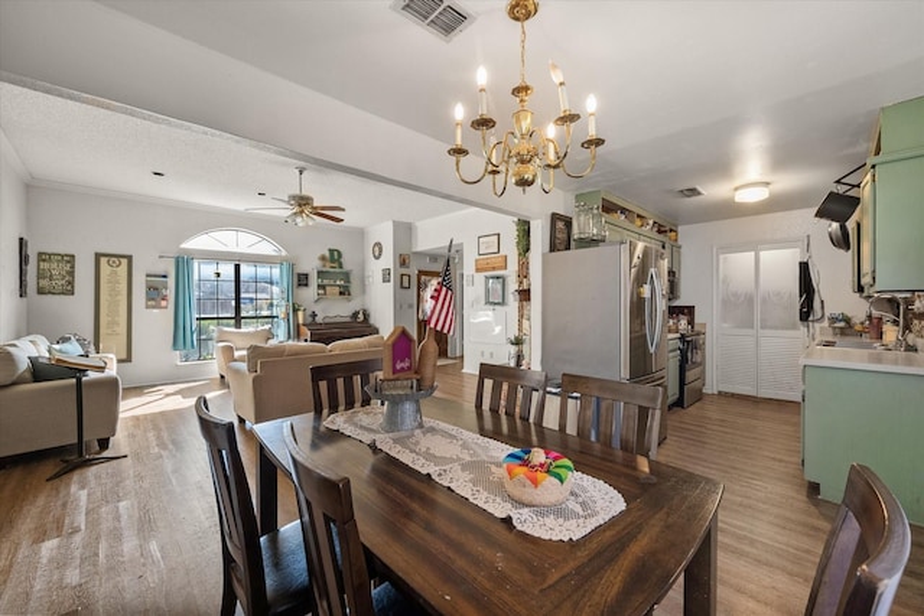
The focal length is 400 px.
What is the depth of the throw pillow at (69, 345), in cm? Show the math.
Edge pixels: (49, 347), (85, 352)
Physical size ≈ 39.1 cm
Size in the image = √((85 − 49)² + (352 − 347)²) = 36 px
Depth = focal length × physical size / size in the image = 400 × 39.1 / 36 = 434.4 cm
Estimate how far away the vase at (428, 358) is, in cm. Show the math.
Edge pixels: (430, 328), (425, 390)
Physical size ≈ 26.9 cm
Size in the image = √((430 − 425)² + (390 − 328)²) = 62 px
Depth = focal length × physical size / size in the image = 400 × 26.9 / 62 = 173.5 cm
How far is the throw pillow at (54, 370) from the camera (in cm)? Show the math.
Edge pixels: (31, 374), (74, 372)
Physical size ≈ 35.1 cm
Size in the image = √((74 − 31)² + (374 − 372)²) = 43 px
Depth = focal length × physical size / size in the image = 400 × 35.1 / 43 = 326.5 cm
